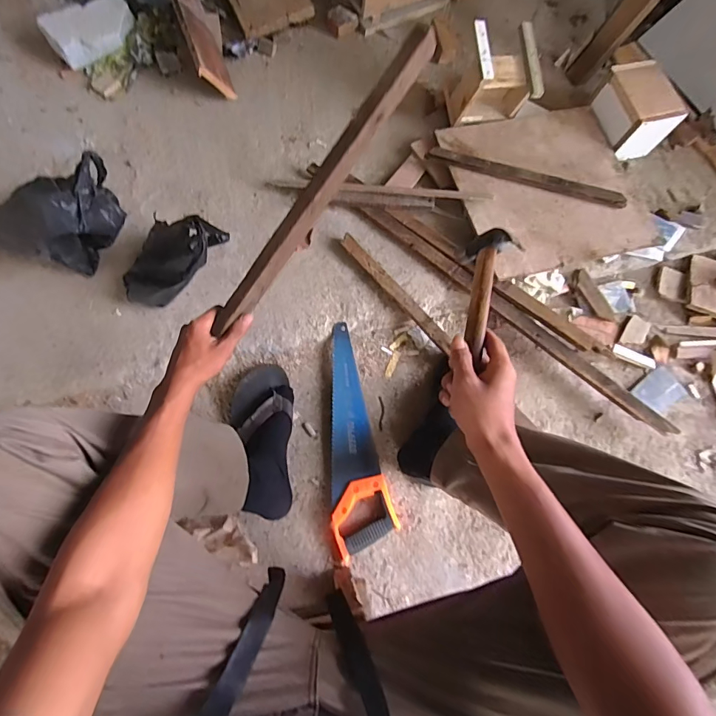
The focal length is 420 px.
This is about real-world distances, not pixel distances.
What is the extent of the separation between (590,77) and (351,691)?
129.7cm

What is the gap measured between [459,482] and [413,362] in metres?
0.297

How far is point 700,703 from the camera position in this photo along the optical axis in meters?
0.324

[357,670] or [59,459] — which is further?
[357,670]

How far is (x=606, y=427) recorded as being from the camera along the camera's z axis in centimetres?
90.0

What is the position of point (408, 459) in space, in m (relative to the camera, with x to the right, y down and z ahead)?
(0.088, 0.183, 0.790)

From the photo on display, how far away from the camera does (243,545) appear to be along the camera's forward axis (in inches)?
29.96

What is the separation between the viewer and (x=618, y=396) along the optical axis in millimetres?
870

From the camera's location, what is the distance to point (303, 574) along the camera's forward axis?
2.525 ft

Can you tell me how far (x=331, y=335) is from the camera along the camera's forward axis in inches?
33.91

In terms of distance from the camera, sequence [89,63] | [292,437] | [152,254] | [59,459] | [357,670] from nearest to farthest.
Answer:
[59,459]
[357,670]
[152,254]
[292,437]
[89,63]

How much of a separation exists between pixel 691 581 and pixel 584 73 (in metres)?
1.113

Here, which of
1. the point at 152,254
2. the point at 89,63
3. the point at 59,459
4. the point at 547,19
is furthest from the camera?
the point at 547,19

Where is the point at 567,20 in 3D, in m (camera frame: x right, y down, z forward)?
(0.563, -0.924, 1.146)

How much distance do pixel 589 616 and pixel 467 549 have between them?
1.614 ft

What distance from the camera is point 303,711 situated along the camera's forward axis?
40.7 centimetres

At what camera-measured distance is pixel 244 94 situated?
0.969 m

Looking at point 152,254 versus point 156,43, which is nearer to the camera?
point 152,254

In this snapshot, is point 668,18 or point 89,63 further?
point 668,18

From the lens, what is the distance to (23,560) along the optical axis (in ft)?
1.167

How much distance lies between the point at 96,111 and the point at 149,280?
0.540 m

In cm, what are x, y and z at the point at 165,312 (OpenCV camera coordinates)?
(-39.9, -9.5, 82.1)

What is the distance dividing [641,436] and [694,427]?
0.370 ft
